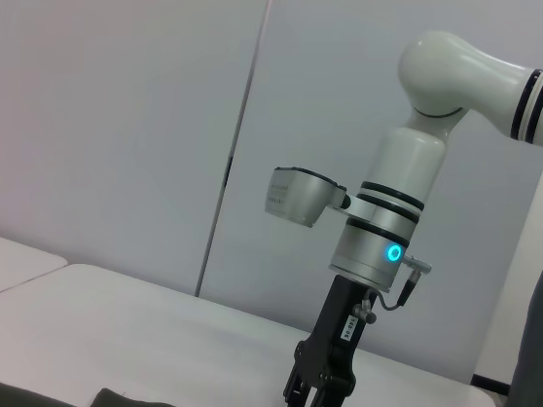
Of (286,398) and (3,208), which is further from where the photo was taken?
(3,208)

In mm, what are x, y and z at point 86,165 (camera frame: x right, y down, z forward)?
(-260, -54, 833)

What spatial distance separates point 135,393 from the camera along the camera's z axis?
528mm

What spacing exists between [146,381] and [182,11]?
0.482 m

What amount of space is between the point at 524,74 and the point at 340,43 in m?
0.355

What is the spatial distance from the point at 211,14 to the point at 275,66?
0.109 meters

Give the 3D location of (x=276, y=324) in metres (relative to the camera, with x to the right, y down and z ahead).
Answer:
(0.007, 0.163, 0.795)

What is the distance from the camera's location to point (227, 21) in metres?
0.783

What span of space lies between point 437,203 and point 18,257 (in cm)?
55.6

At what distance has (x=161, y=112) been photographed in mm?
809

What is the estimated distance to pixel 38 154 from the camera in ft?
2.763

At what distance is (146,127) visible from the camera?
0.815 metres

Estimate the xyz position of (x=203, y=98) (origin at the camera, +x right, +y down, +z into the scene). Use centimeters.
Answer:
(-9.1, -14.1, 79.9)

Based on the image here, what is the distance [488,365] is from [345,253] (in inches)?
59.99

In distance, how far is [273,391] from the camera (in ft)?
1.969

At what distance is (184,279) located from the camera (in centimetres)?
82.9

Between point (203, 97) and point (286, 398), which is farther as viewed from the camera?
point (203, 97)

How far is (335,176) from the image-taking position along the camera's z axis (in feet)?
2.578

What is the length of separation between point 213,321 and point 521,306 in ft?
4.276

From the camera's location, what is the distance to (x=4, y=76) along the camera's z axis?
836 millimetres

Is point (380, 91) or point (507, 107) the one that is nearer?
point (507, 107)
